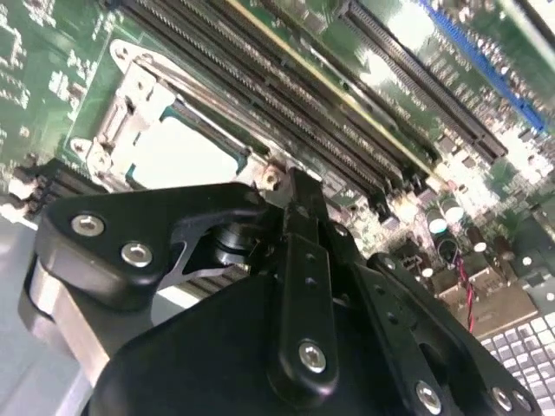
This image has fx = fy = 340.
Point x=528, y=317 and the bright plate at pixel x=178, y=152 sit about 18.2 cm from each other.
Along the camera's viewing axis, point x=509, y=184 is 16.0 cm out.
A straight line from point x=119, y=262 to point x=270, y=135 would be 10.2 cm long.
The distance from the camera to the bright plate at pixel x=178, y=152 is 15.9 cm.
Straight-line distance, point x=509, y=184 to point x=429, y=125: 5.2 cm.
